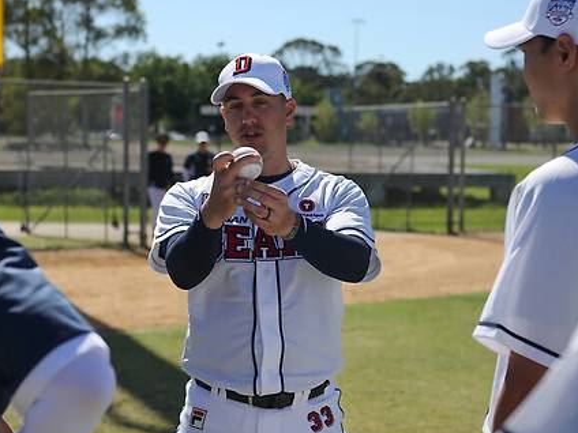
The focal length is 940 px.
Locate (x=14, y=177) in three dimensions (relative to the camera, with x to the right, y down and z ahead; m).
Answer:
(-7.23, -1.02, 24.65)

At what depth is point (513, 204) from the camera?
2498 millimetres

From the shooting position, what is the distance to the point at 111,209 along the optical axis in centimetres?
2053

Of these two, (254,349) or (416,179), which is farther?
(416,179)

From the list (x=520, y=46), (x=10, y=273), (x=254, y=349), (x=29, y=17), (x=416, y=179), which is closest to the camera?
(x=10, y=273)

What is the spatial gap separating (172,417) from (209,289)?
3602mm

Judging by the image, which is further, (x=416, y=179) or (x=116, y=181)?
(x=416, y=179)

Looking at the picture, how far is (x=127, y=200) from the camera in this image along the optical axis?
54.8ft

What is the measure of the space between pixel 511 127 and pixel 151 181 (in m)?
11.7

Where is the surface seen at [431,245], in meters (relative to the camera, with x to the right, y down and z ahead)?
(2.74, 0.57, 18.16)

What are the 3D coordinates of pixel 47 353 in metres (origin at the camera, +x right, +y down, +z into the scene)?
(-0.46, 0.26, 1.78)

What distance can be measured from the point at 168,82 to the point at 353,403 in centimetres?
6554

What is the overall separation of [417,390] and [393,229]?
13624 millimetres

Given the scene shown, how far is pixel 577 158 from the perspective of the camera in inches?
96.0

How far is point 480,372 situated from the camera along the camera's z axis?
849 cm

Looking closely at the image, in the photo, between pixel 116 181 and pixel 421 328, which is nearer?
pixel 421 328

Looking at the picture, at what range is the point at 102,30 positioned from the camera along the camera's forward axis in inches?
2127

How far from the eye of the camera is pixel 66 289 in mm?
12719

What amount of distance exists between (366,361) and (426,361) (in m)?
0.57

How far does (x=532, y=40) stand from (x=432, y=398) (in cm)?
534

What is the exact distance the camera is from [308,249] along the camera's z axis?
3.30 meters

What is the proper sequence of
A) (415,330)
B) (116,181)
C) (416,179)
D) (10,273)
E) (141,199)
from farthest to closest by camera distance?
(416,179), (116,181), (141,199), (415,330), (10,273)

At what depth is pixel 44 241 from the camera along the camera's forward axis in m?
17.3
